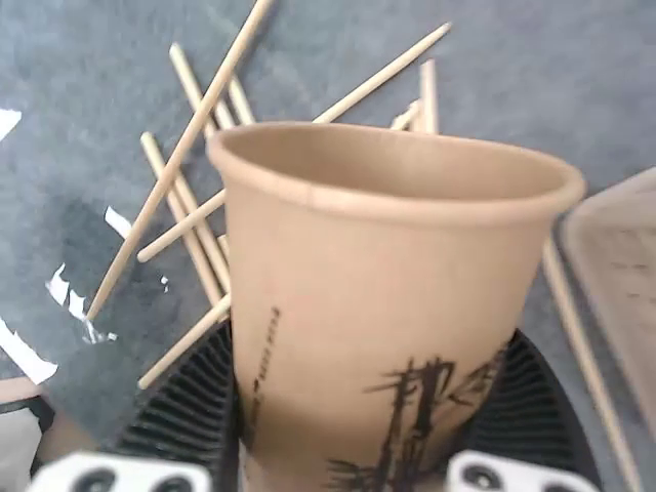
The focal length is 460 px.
[request] Could you check if the spot at (648, 473) is closer to the camera than 20 inches?
[A] No [B] Yes
[reply] [B] Yes
[request] Find the depth of the spot at (94, 413).
[A] 10.0 inches [B] 4.8 inches [C] 6.9 inches
[reply] [A] 10.0 inches
[request] camera-to-spot at (109, 88) minus camera-to-spot at (227, 390)?
[A] 3.5 inches [B] 2.1 inches [C] 6.0 inches
[reply] [C] 6.0 inches
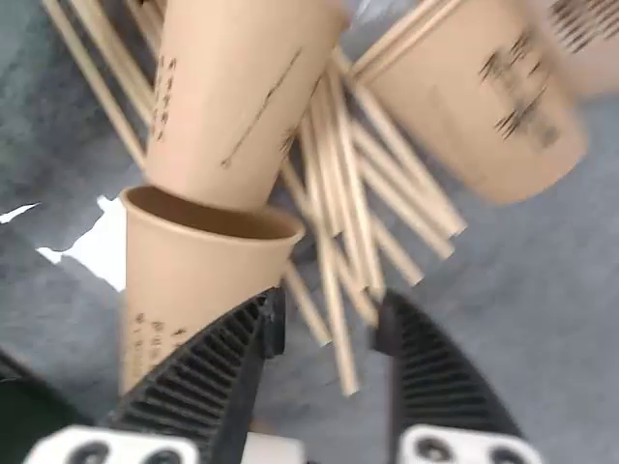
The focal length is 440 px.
[request] Could you check if the spot at (244, 120) is closer to the camera than 3 inches?
[A] No [B] Yes
[reply] [A] No
[request] Find the depth of the spot at (20, 222).
[A] 8.7 inches [B] 6.1 inches
[reply] [A] 8.7 inches
[request] camera-to-spot at (537, 365) minus camera-to-spot at (144, 444)?
[A] 11.6 inches [B] 6.6 inches
[reply] [B] 6.6 inches
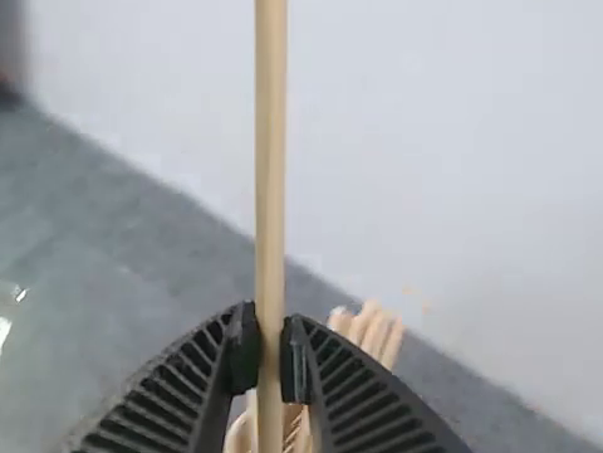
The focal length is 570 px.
[request] Could you check if the spot at (467, 92) is closer to the camera than 20 inches?
[A] Yes [B] No
[reply] [A] Yes
[request] Find the depth of the spot at (506, 69).
[A] 4.0 inches [B] 22.3 inches [C] 7.1 inches [D] 12.6 inches
[reply] [D] 12.6 inches
[request] camera-to-spot at (547, 32) minus camera-to-spot at (176, 405)?
[A] 8.0 inches [B] 34.5 inches [C] 3.9 inches [D] 16.6 inches
[reply] [A] 8.0 inches
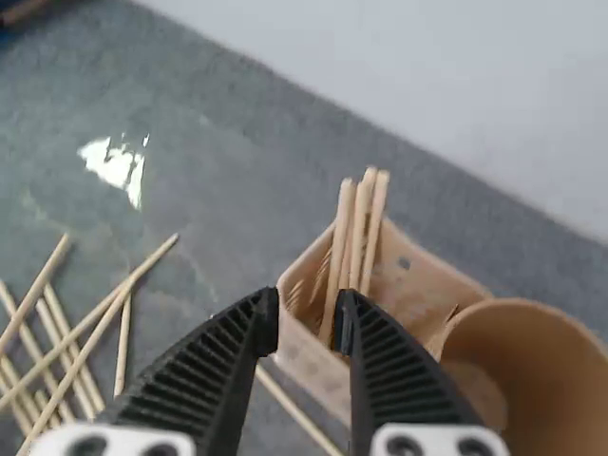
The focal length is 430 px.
[request] Could you check if the spot at (206, 45) is closer to the camera than 9 inches?
[A] Yes [B] No
[reply] [B] No
[request] Find the depth of the spot at (233, 368).
[A] 3.7 inches [B] 1.8 inches
[reply] [A] 3.7 inches
